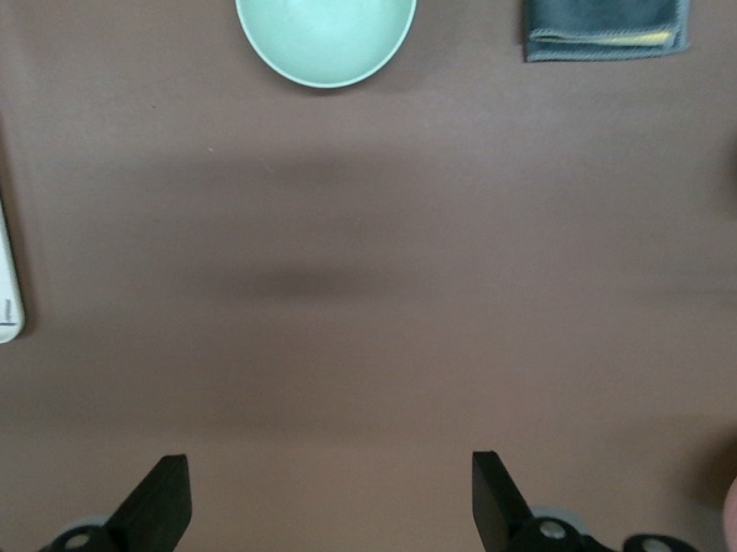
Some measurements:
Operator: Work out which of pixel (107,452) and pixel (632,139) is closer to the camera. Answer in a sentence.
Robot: I'd say pixel (632,139).
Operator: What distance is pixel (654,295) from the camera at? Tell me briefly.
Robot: About 449 mm.
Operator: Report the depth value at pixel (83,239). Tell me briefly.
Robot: 481 mm or so.
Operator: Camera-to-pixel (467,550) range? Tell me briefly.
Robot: Depth: 547 mm.
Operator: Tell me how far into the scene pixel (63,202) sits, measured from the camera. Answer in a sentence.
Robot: It's 472 mm away.
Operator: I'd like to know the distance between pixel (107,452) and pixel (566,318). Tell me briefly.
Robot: Roughly 533 mm.
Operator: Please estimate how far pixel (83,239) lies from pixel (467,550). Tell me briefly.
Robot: Somewhere around 542 mm.
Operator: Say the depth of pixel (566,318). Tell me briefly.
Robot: Roughly 463 mm.
